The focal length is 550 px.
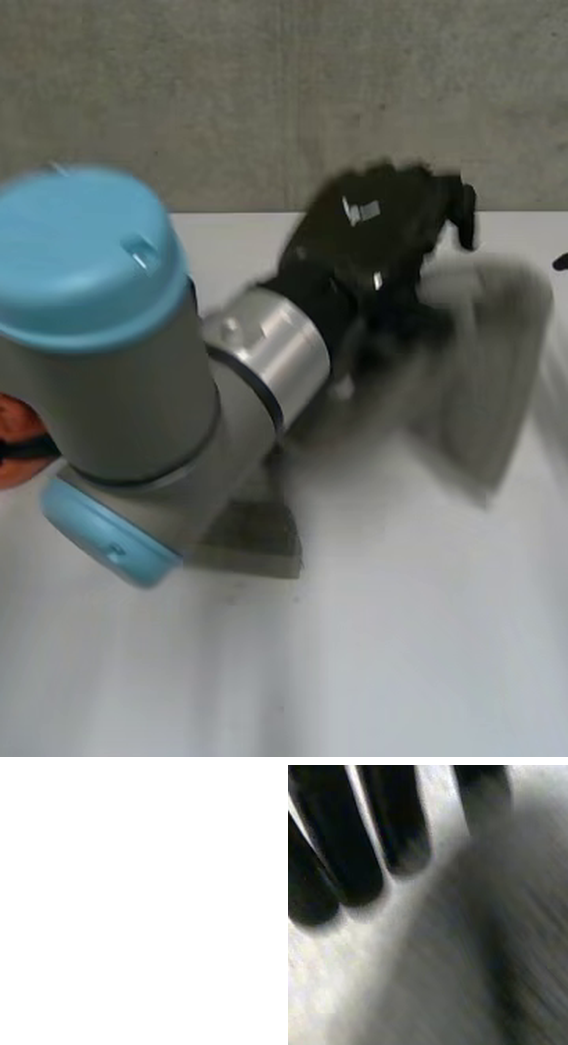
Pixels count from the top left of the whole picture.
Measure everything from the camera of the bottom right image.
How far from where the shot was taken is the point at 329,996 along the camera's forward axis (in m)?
0.732

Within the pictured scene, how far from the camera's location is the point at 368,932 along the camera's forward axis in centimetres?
79.7

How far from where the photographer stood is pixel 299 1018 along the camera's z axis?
0.698 metres

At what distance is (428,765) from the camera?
960mm

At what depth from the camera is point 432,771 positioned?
37.98 inches
